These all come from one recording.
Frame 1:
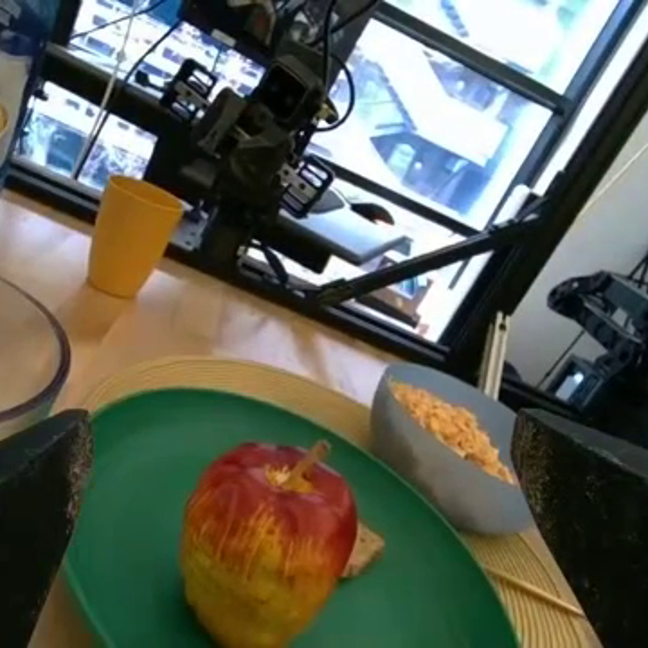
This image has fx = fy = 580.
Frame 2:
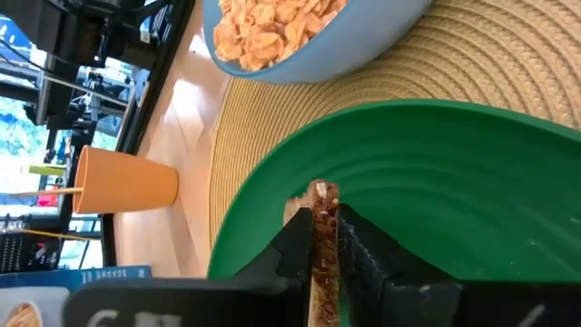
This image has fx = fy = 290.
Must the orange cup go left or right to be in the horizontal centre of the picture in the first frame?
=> right
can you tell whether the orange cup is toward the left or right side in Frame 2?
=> left
